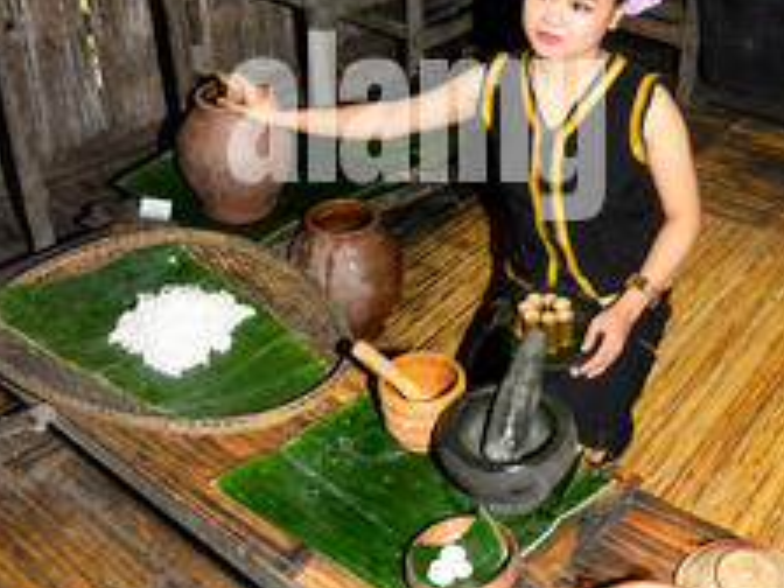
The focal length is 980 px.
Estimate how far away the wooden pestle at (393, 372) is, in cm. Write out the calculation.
Opposite edges: (352, 342), (427, 400)
Physical size ~ 21.7 cm
Size in the image = sqrt((427 - 352)**2 + (400 - 342)**2) = 95 px
Depth = focal length * physical size / size in the image = 980 * 21.7 / 95 = 223.9 cm
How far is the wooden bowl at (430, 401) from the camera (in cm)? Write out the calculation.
Opposite edges: (420, 350), (420, 453)
Physical size ~ 24.5 cm
Size in the image = 453 - 350 = 103 px
Depth = focal length * physical size / size in the image = 980 * 24.5 / 103 = 233.1 cm
